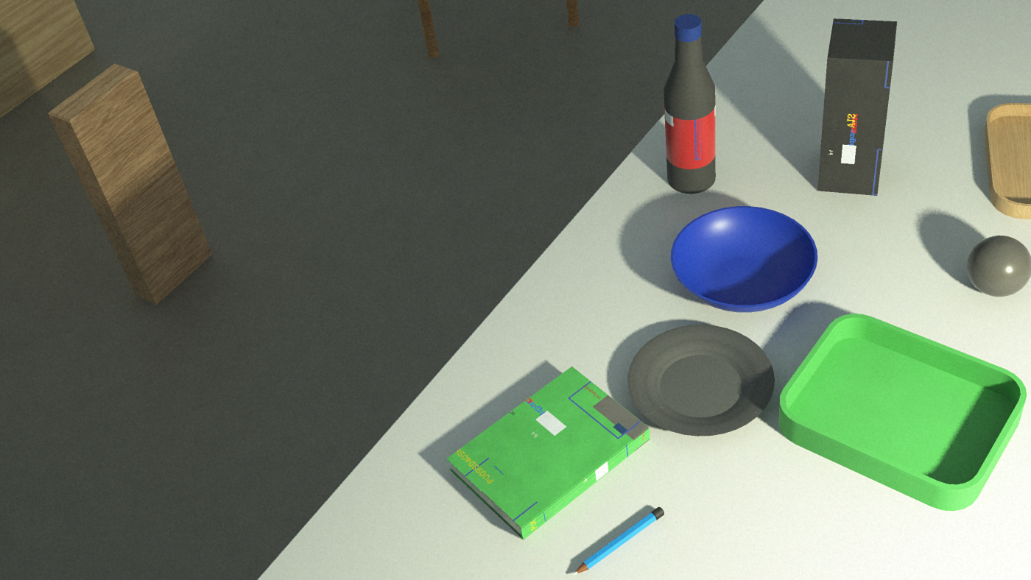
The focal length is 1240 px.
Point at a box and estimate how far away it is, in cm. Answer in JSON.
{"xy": [856, 105], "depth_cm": 140.5}
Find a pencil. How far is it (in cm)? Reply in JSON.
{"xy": [621, 539], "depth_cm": 118.8}
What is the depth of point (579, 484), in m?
1.228
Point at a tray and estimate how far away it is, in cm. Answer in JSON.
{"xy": [903, 410], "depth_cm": 126.2}
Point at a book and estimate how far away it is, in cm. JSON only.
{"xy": [548, 451], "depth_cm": 125.8}
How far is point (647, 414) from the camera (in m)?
1.281
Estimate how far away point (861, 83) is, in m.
1.382
